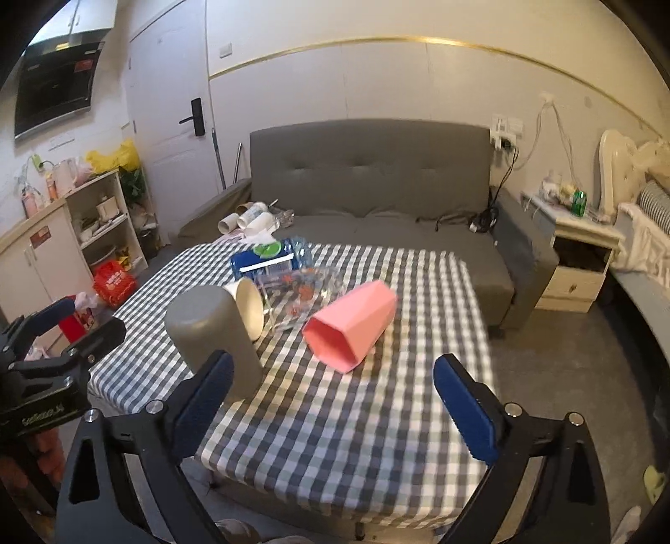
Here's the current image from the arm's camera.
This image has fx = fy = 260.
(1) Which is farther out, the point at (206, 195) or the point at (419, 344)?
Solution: The point at (206, 195).
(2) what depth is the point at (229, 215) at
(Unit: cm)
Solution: 112.2 cm.
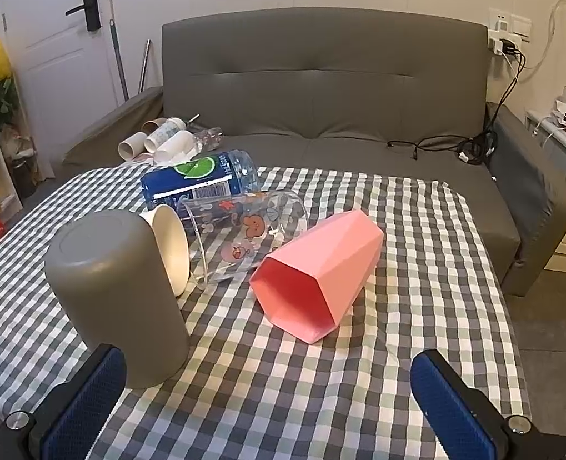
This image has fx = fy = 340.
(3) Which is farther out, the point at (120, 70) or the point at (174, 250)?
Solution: The point at (120, 70).
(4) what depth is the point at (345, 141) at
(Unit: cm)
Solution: 107.4 cm.
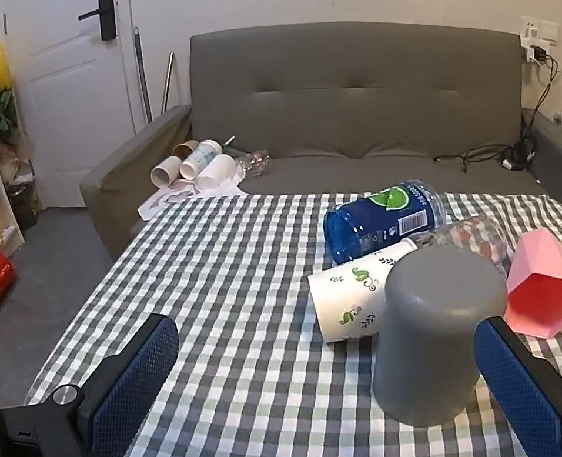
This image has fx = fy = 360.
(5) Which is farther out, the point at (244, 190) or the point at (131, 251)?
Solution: The point at (244, 190).
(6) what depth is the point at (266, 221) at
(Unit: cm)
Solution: 44.2 cm.
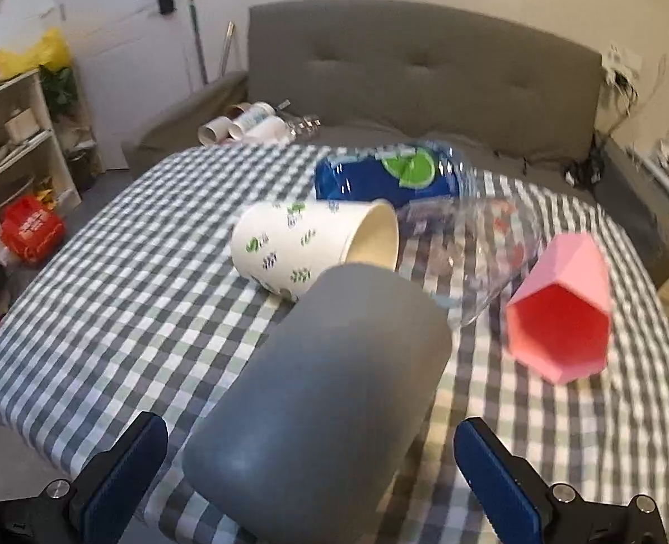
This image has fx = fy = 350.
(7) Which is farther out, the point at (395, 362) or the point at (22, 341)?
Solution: The point at (22, 341).
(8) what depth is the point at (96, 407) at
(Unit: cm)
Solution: 15.3 cm.
